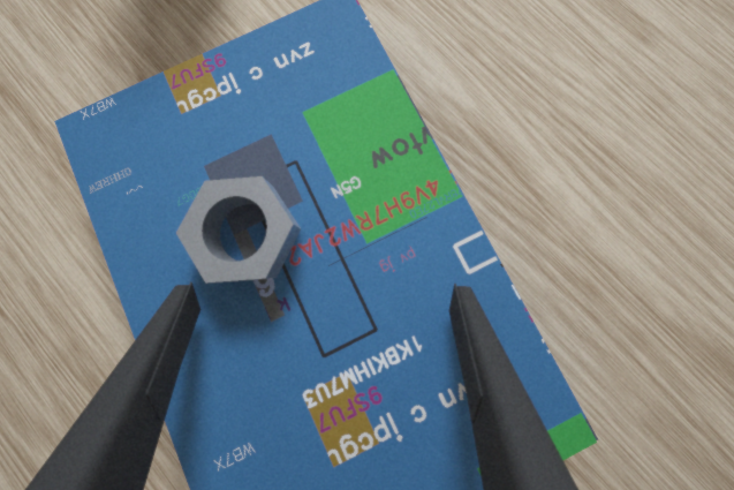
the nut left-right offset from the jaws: 37 mm left
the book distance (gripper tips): 12 mm
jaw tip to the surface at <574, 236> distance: 109 mm
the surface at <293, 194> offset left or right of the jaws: 12 mm left
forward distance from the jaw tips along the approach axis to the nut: 18 mm
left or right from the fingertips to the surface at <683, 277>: right
